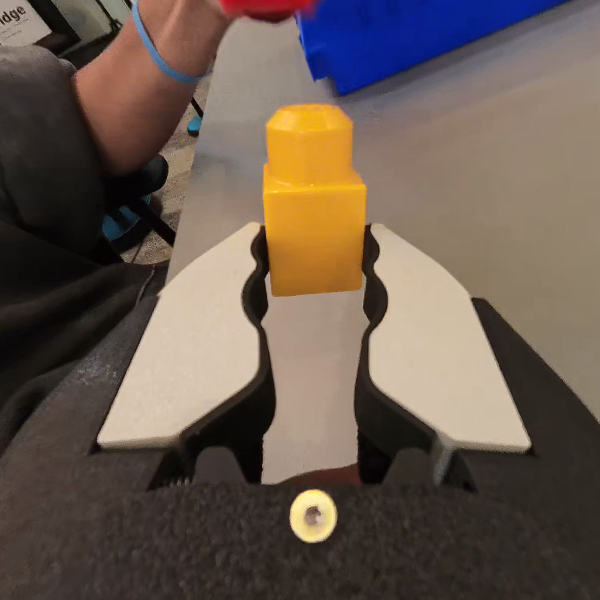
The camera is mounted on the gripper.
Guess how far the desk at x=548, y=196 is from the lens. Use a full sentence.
In this image, the depth of the desk at x=548, y=196 is roughly 20.2 cm.
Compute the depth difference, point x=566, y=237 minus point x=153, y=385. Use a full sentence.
From the viewpoint, point x=566, y=237 is farther than point x=153, y=385 by approximately 11.2 cm.
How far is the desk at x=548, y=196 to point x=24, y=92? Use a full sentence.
Between the desk at x=548, y=196 and point x=24, y=92, the distance is 41.8 cm.
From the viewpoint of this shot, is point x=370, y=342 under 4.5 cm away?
No.
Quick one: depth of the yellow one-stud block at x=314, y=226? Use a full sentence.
The camera sees the yellow one-stud block at x=314, y=226 at a depth of 11.5 cm.
